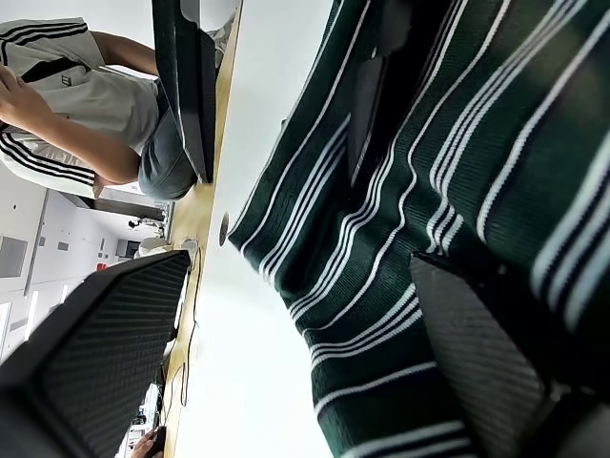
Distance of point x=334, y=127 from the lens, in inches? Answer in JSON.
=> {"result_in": 5.3}
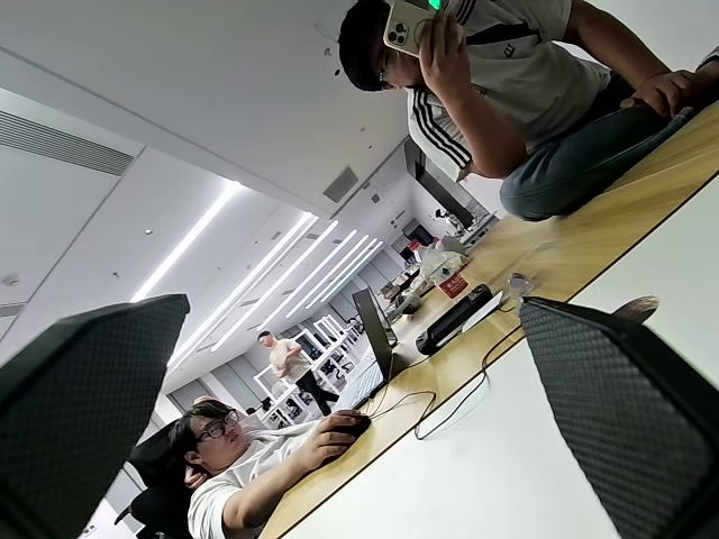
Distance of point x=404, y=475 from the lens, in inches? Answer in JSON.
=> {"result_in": 15.6}
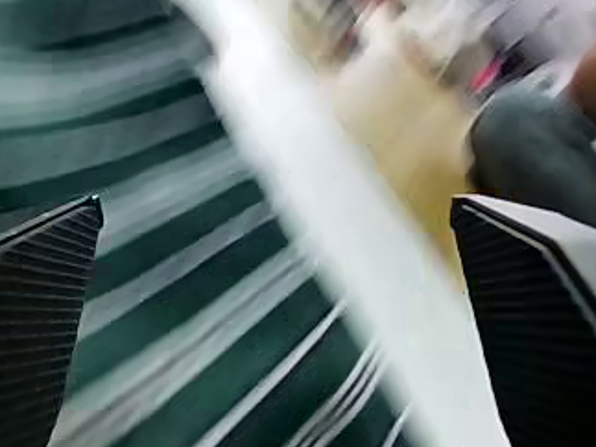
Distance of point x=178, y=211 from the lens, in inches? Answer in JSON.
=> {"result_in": 7.4}
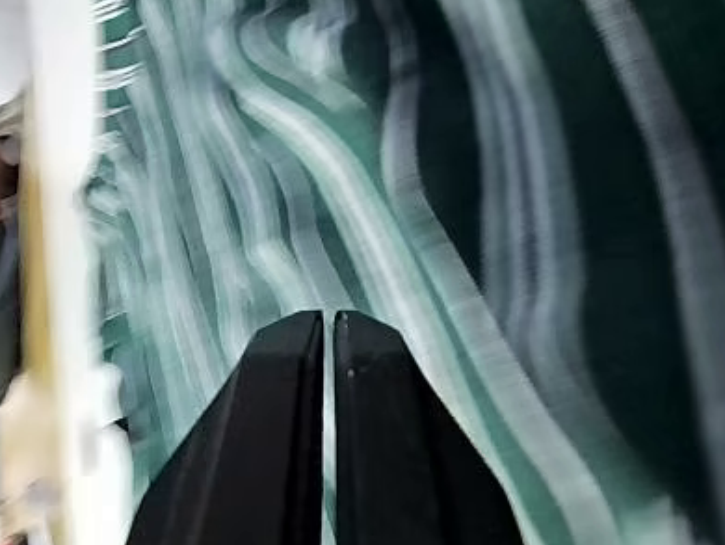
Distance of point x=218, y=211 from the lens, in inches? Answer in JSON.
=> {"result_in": 8.8}
